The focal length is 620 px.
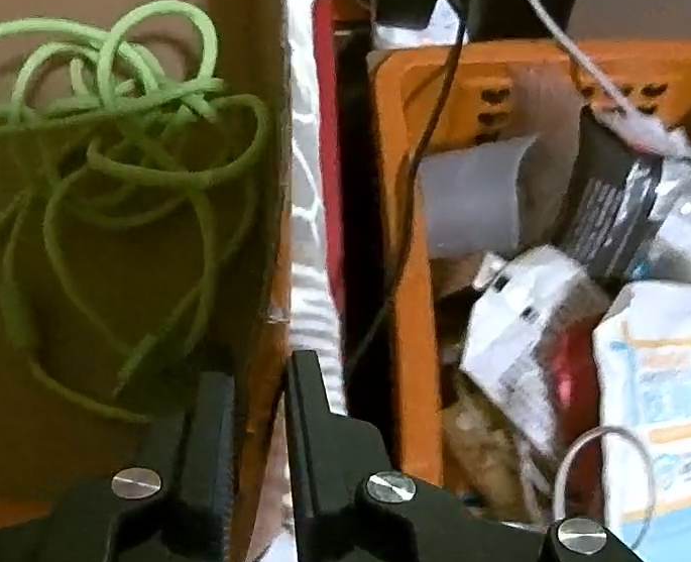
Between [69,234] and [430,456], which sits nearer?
[69,234]

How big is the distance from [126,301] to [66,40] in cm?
12.9

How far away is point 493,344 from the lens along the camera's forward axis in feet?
0.91

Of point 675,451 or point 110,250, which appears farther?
point 675,451

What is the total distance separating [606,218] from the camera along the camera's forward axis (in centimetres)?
27.5

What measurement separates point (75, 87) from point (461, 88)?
0.675 feet

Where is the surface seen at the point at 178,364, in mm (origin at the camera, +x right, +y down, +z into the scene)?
(-54, 28, 198)

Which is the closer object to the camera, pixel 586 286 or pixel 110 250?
pixel 110 250

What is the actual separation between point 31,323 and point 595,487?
0.755 ft

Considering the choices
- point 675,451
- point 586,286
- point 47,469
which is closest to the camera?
point 47,469

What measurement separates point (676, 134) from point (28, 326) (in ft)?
1.28

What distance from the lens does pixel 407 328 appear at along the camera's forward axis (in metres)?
0.28

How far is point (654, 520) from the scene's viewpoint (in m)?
0.23

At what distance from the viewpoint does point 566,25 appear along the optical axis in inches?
17.24

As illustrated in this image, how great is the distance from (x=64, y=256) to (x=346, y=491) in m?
0.16

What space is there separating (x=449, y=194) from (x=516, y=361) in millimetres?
90

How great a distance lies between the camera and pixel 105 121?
213mm

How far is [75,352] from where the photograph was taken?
0.20m

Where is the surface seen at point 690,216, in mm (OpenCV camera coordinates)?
(212, -32, 337)

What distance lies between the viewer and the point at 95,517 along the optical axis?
2.92 inches

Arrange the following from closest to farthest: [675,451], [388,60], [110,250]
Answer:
[110,250] → [675,451] → [388,60]

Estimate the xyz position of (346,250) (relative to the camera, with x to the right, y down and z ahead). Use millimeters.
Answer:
(1, -18, 368)

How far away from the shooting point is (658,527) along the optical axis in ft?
0.75
